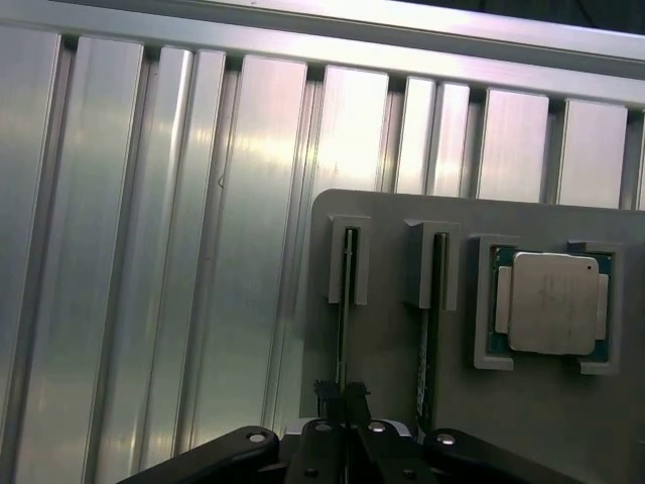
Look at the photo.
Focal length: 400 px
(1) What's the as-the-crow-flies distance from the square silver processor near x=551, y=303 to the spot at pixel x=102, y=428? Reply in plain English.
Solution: The distance is about 21.0 centimetres.
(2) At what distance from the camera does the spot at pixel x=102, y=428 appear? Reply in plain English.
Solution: Around 18.3 centimetres.
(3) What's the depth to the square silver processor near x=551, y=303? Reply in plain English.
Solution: Roughly 16.7 centimetres.
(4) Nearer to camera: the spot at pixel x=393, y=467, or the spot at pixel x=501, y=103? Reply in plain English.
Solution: The closer one is the spot at pixel x=393, y=467.
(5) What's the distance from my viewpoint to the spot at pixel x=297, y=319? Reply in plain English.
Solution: Somewhere near 18.6 centimetres.
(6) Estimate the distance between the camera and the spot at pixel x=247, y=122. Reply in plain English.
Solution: Roughly 19.0 centimetres.
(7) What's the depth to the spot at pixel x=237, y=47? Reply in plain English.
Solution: Somewhere near 19.0 centimetres.
